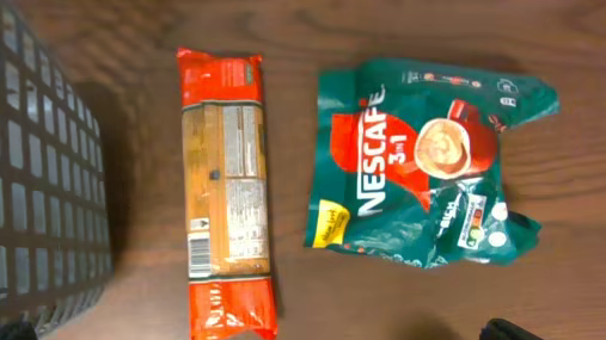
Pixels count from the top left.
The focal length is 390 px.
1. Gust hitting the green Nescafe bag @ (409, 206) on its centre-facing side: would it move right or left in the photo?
Right.
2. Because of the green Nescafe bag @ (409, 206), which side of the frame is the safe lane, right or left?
Left.
